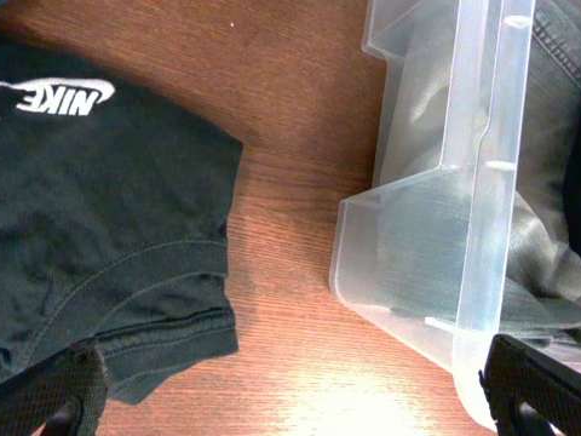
Q: which way to nudge the arm for the black Nike shirt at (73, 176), left or right
a. left
b. right
A: a.
Q: which way to nudge the arm for the container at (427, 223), left or right
a. left
b. right
A: b.
Q: What is the forward (approach-axis) distance from the jaw tips to the container?
a. 15 centimetres
b. 8 centimetres
A: b.
Q: What's the range from the camera to the black Nike shirt?
a. 109 centimetres
b. 32 centimetres
c. 59 centimetres
d. 18 centimetres
A: d.
